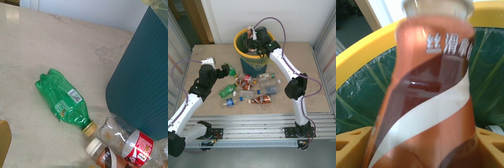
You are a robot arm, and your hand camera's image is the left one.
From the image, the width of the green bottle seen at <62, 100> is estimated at 7cm.
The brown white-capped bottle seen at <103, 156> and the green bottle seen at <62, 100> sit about 13cm from each other.
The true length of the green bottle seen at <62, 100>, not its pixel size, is 16cm.
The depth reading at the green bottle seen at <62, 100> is 34cm.
